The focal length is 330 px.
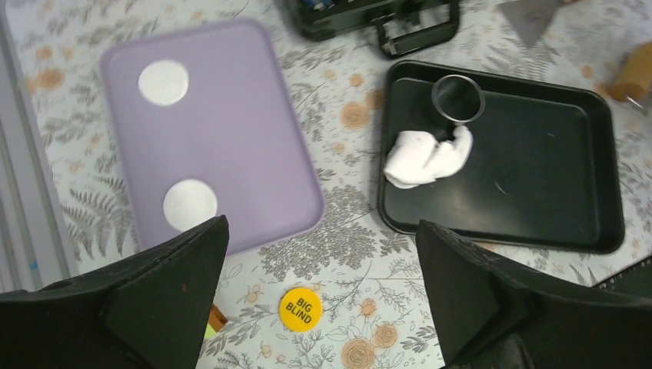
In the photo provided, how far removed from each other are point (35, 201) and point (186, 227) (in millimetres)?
185

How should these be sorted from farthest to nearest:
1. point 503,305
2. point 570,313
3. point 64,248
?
point 64,248
point 503,305
point 570,313

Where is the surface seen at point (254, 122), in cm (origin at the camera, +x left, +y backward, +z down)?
(9.6, -43.1, -8.5)

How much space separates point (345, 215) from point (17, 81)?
1.471 ft

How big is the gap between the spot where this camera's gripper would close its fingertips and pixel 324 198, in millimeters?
260

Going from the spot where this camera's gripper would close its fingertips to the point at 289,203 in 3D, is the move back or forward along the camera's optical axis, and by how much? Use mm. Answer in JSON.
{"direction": "forward", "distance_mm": 265}

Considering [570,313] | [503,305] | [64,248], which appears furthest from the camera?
[64,248]

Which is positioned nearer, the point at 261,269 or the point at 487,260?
the point at 487,260

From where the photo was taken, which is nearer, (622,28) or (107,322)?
(107,322)

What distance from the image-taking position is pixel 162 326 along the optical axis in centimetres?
9.2

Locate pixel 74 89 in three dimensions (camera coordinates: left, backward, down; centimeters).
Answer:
(32.1, -41.5, -12.5)

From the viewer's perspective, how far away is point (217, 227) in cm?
13.6

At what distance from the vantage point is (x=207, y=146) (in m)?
0.417

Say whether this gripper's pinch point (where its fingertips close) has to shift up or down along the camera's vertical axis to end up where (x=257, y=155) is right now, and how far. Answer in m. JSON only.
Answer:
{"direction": "up", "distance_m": 0.060}

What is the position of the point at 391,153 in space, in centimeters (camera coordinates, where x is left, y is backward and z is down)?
(-8.3, -43.0, -4.5)

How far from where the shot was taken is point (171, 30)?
0.449 m

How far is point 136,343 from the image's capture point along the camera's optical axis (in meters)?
0.079

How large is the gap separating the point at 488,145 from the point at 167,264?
0.472 m

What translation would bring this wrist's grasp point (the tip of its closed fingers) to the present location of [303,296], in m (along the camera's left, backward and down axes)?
(0.027, -0.241, 0.109)

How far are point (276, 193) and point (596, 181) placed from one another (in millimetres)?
459

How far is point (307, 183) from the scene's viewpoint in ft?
1.385

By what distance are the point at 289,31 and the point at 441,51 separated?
0.228m

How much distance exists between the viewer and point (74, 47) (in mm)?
427

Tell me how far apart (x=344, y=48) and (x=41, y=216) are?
1.452ft

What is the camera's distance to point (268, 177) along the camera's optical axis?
418 mm

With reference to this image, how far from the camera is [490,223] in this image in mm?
443

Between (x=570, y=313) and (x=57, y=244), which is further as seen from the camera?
(x=57, y=244)
